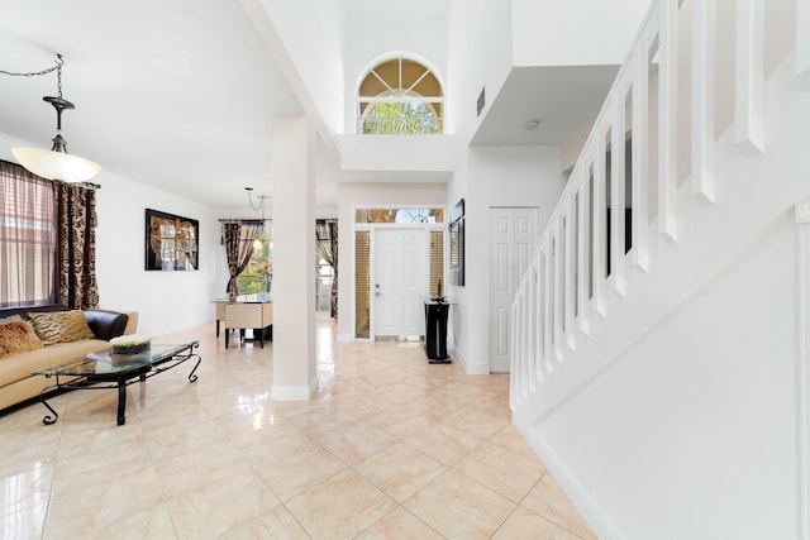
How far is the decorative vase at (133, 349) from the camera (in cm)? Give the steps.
Opposite edges: (112, 351), (150, 348)
True size ≈ 36.9 cm
Size in pixels = √((150 − 112)² + (351 − 348)²) = 38 px
Focal length ≈ 320 px
Distance = focal length × true size / size in pixels = 320 × 36.9 / 38 = 310.7 cm
